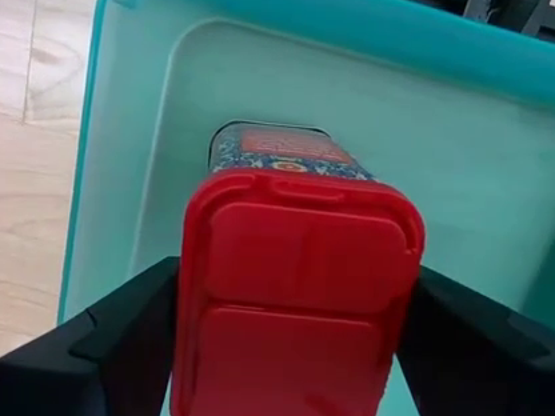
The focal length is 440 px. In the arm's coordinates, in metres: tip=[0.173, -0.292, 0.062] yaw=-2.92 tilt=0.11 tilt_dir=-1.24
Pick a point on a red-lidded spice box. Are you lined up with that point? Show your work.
Red-lidded spice box: at (290, 306)
Where the gripper would land: (285, 271)
Gap right in the image ≈ -0.001 m
Gap up in the image ≈ 0.001 m
Image right, in the arm's axes = (cos(yaw), sin(yaw)) = (cos(-2.92), sin(-2.92)) = (-0.976, -0.220)
Image up, in the arm's axes = (-sin(yaw), cos(yaw)) = (0.220, -0.976)
Move = gap right × image right + gap up × image up = -0.001 × (-0.976, -0.220) + 0.001 × (0.220, -0.976) = (0.001, -0.001) m
Goal = tip + move = (0.173, -0.292) + (0.001, -0.001) = (0.174, -0.293) m
Length of the move = √(0.001² + (-0.001)²) = 0.001 m
Lined up (within 0.02 m)? 0.001 < 0.02, so yes
